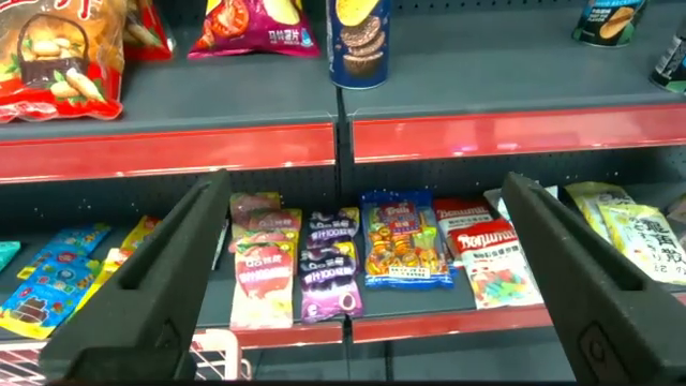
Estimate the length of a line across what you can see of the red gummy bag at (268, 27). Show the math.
Actual size ≈ 13.2 cm
Edge pixels: (202, 29), (308, 27)
Size in pixels = √((308 − 202)² + (29 − 27)²) = 106 px
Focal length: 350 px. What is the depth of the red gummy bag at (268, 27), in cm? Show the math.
Distance from the camera = focal length × actual size ÷ size in pixels = 350 × 13.2 ÷ 106 = 43.6 cm
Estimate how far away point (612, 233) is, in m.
0.72
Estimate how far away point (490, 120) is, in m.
0.33
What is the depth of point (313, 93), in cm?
36.1
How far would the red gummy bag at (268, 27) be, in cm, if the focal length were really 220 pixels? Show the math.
Distance from the camera = focal length × actual size ÷ size in pixels = 220 × 13.2 ÷ 106 = 27.4 cm
